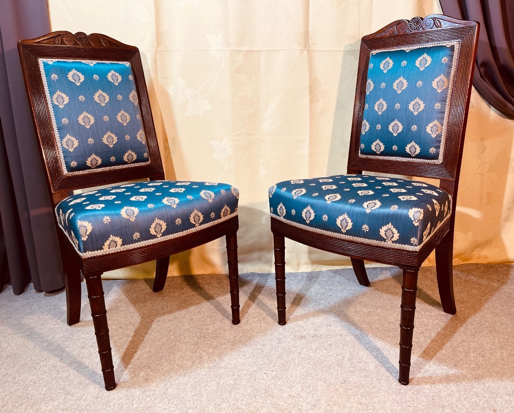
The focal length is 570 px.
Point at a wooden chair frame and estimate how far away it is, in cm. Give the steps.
Location: (409, 169)
Opposite edges: (399, 379), (437, 14)
Span in pixels = sqrt((437 - 399)^2 + (379 - 14)^2) = 367 px
Physical span ≈ 97.3 cm
Distance from the camera = focal length * physical span / span in pixels = 570 * 97.3 / 367 = 151.1 cm
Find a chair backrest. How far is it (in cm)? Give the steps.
Location: (89, 110)
Opposite edges: (56, 31), (120, 181)
Span in pixels = sqrt((120 - 56)^2 + (181 - 31)^2) = 163 px
Physical span ≈ 45.1 cm
Distance from the camera = focal length * physical span / span in pixels = 570 * 45.1 / 163 = 157.7 cm
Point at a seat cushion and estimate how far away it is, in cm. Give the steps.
Location: (143, 213)
Opposite edges: (60, 225), (237, 199)
Span in pixels = sqrt((237 - 60)^2 + (225 - 199)^2) = 179 px
Physical span ≈ 43.3 cm
Distance from the camera = focal length * physical span / span in pixels = 570 * 43.3 / 179 = 137.9 cm
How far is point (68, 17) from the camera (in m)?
1.722
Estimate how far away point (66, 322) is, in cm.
167.6
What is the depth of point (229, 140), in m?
1.872
